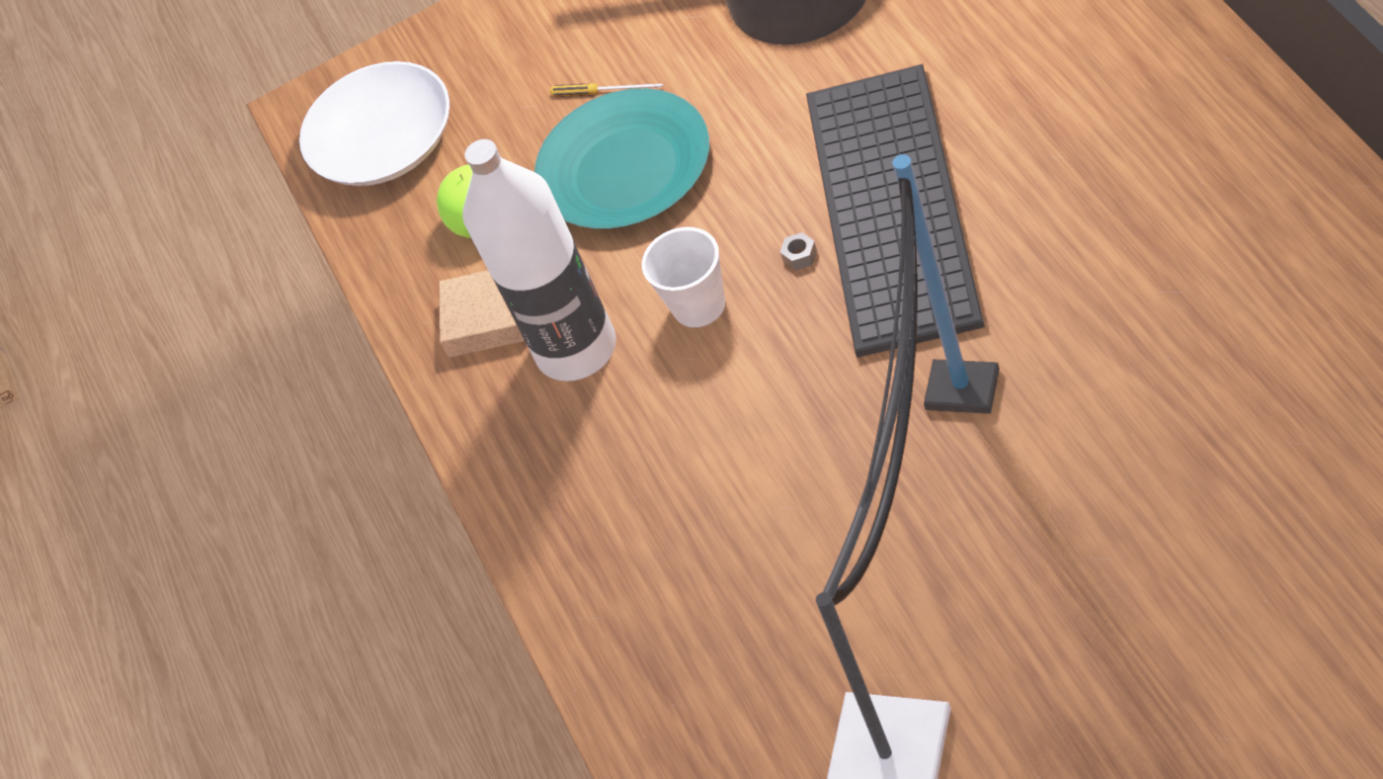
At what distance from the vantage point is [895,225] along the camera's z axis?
7.739ft

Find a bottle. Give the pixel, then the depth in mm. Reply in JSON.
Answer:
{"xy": [535, 266], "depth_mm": 2219}

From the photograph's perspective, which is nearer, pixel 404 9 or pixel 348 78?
pixel 348 78

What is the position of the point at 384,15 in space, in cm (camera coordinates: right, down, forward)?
(-49.5, -60.3, 372.3)

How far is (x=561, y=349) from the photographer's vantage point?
232.2 cm

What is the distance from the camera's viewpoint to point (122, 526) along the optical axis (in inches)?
127.78

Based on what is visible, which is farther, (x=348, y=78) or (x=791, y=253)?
(x=348, y=78)

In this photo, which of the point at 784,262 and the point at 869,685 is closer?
the point at 869,685

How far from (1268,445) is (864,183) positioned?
1.706 feet

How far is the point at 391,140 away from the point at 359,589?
72.2cm

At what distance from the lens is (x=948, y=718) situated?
6.690 ft

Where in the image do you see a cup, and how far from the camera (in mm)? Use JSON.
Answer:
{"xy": [687, 275], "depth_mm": 2382}

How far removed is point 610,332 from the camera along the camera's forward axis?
2.366 metres

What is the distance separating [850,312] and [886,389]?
35.9cm

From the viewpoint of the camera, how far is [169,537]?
3214 mm

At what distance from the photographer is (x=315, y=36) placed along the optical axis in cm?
373.5

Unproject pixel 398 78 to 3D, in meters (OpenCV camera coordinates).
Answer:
(-0.336, -0.357, 2.649)

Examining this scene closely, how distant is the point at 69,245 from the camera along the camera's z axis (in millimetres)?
3597

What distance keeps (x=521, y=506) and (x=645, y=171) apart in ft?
1.403
